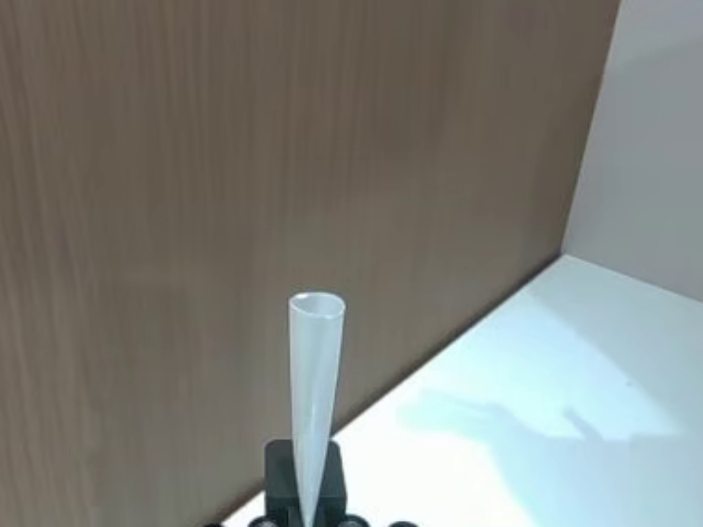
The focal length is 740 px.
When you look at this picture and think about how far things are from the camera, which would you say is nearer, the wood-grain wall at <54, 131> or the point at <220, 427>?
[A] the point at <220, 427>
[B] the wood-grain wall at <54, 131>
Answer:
B
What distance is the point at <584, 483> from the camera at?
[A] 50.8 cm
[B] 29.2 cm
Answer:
A
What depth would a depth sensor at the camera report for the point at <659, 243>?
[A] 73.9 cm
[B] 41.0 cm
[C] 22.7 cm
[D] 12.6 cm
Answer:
A
